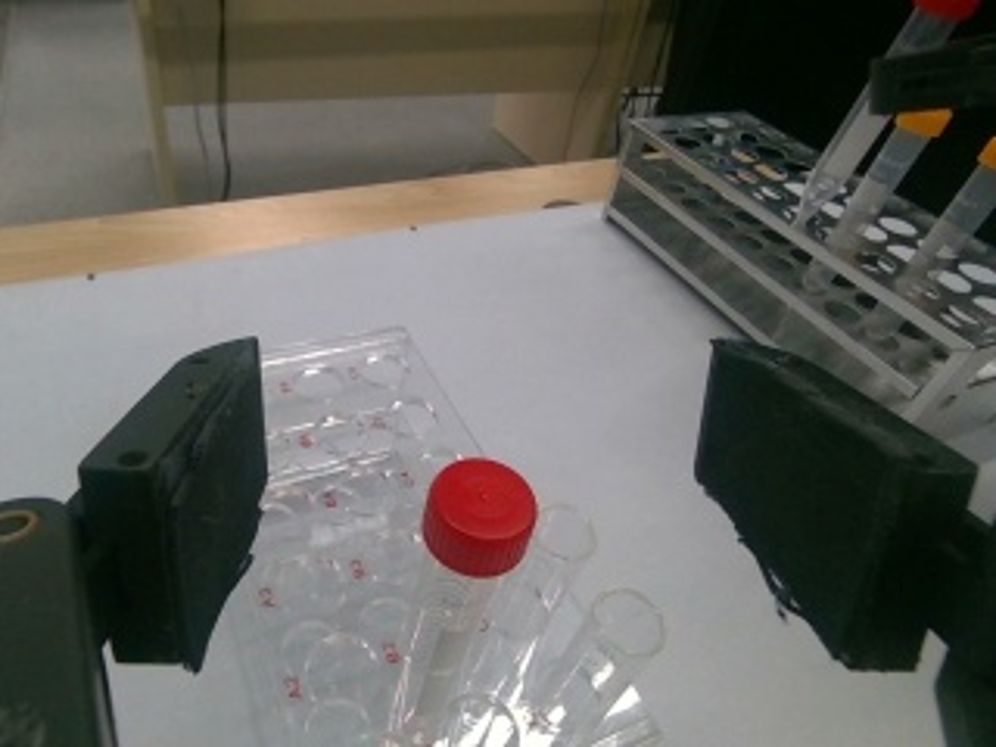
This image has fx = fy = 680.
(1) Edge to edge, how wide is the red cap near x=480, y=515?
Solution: about 2.0 cm
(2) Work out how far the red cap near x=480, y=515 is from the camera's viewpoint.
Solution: about 12.4 cm
